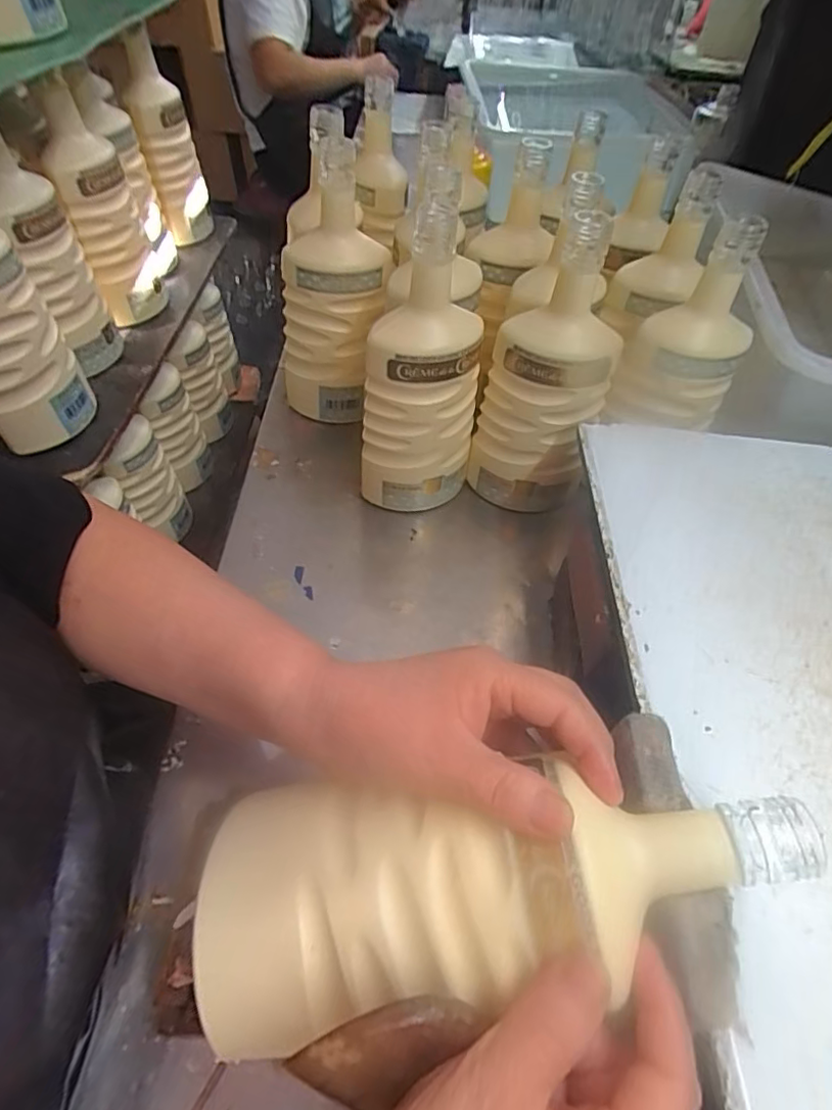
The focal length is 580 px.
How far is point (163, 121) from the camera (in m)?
0.684
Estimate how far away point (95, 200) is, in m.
0.571
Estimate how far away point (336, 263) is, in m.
0.510
